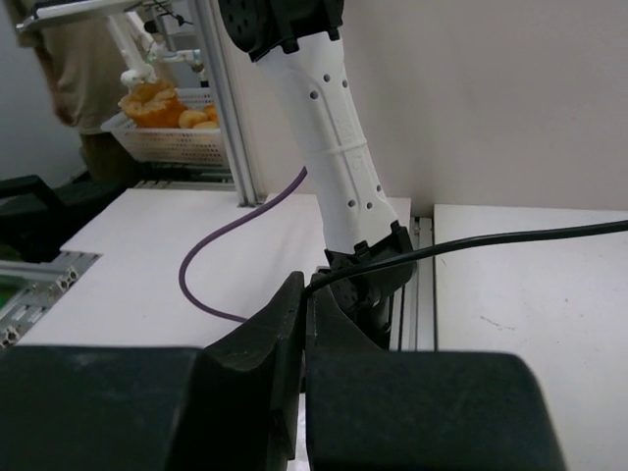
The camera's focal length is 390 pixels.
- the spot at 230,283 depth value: 0.57 m
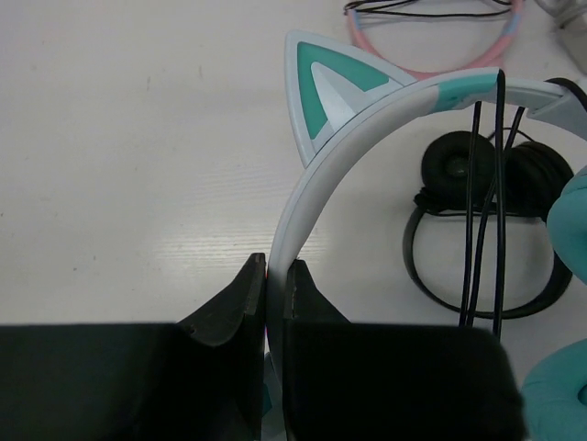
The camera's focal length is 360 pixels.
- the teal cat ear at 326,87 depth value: 0.13 m
